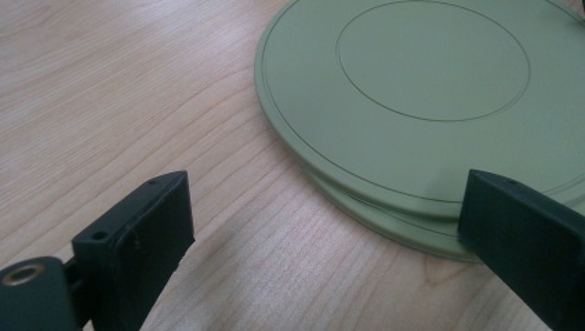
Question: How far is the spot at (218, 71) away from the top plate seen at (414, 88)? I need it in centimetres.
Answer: 10 cm

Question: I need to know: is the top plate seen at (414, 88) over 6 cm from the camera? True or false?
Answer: true

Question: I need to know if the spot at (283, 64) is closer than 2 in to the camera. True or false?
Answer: false

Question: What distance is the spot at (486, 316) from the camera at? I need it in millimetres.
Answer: 94 mm

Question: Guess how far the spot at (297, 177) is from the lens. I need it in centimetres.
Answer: 12 cm

